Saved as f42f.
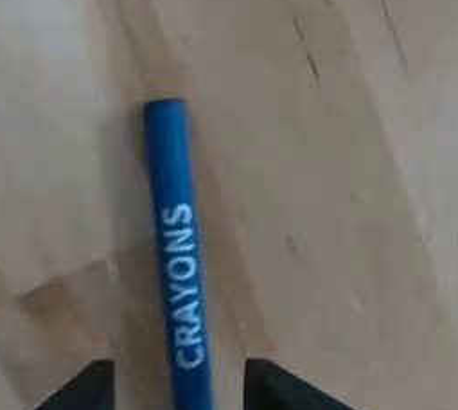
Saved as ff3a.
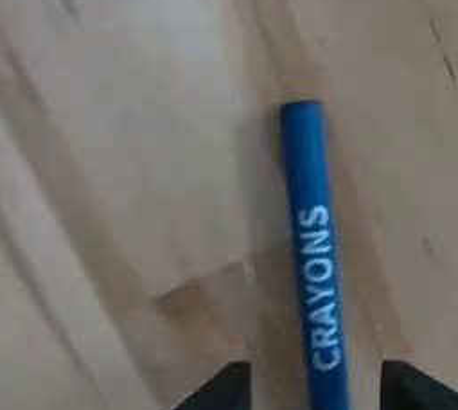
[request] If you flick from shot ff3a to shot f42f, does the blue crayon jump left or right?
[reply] Left
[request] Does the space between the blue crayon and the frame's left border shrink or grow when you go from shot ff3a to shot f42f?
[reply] Shrink
